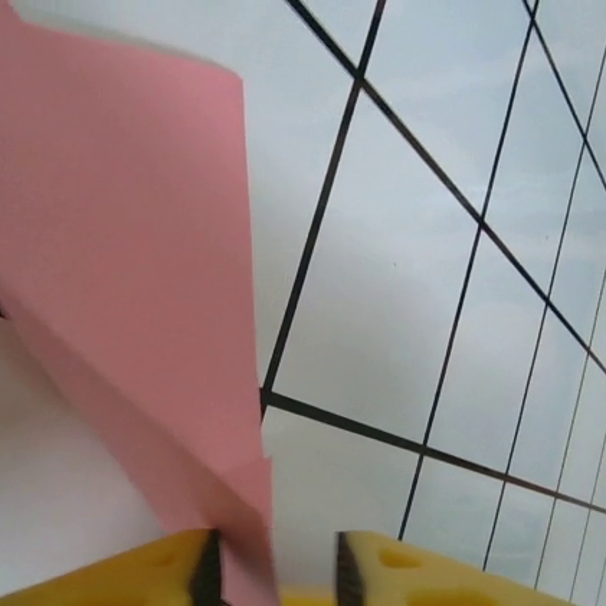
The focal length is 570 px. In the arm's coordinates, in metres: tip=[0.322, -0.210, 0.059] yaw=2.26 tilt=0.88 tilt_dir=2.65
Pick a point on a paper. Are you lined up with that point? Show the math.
Paper: pixel (79, 161)
Where the gripper would land, going straight down: (249, 542)
Gap right in the picture: about -0.004 m
Gap up in the picture: about 0.068 m
Picture right, in the arm's axes = (cos(yaw), sin(yaw)) = (cos(2.26), sin(2.26)) = (-0.636, 0.772)
Picture up, in the arm's axes = (-sin(yaw), cos(yaw)) = (-0.772, -0.636)
Move = gap right * picture right + gap up * picture up = -0.004 * (-0.636, 0.772) + 0.068 * (-0.772, -0.636) = (-0.050, -0.046) m
New position = tip + move = (0.322, -0.210) + (-0.050, -0.046) = (0.272, -0.256) m
Length of the move = sqrt((-0.050)^2 + (-0.046)^2) = 0.068 m
Lined up (within 0.02 m)? 0.068 >= 0.02, so no
